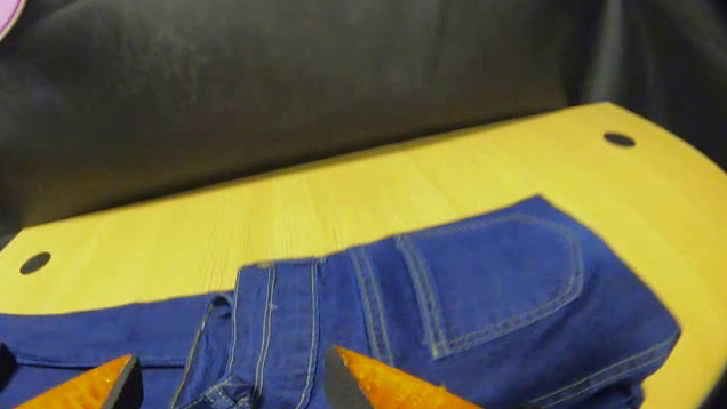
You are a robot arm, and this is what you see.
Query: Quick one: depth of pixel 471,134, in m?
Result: About 0.564 m.
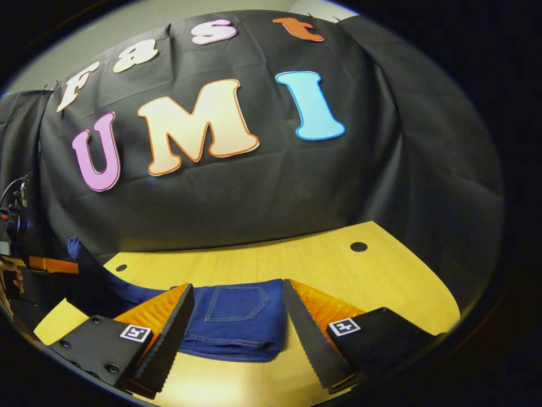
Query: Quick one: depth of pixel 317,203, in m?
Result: About 0.596 m.
